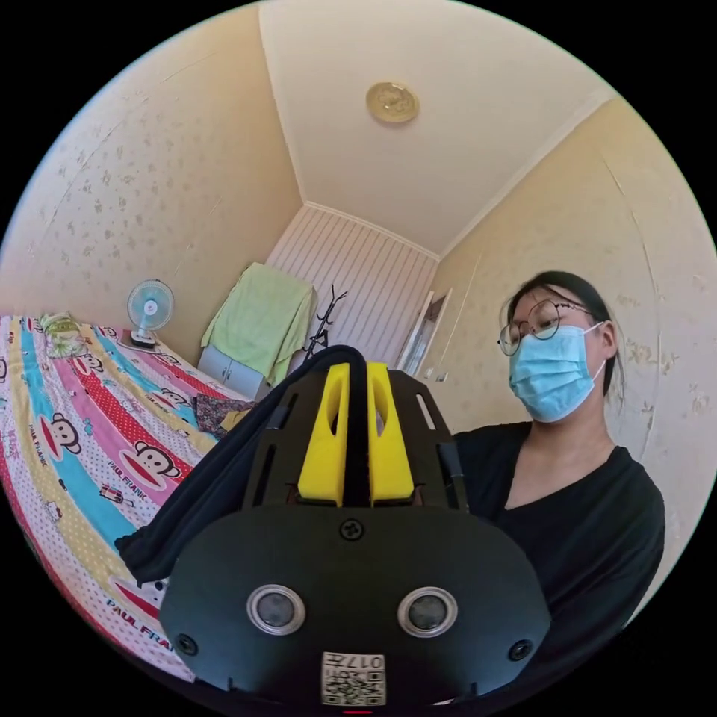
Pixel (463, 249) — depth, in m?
2.056 metres.
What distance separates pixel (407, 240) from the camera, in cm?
275.8 centimetres.
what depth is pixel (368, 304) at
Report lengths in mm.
2687 millimetres.
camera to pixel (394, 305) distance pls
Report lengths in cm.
271.8 centimetres.
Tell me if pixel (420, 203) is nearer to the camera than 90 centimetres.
No.
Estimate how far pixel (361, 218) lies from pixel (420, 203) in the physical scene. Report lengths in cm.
97.3 centimetres.
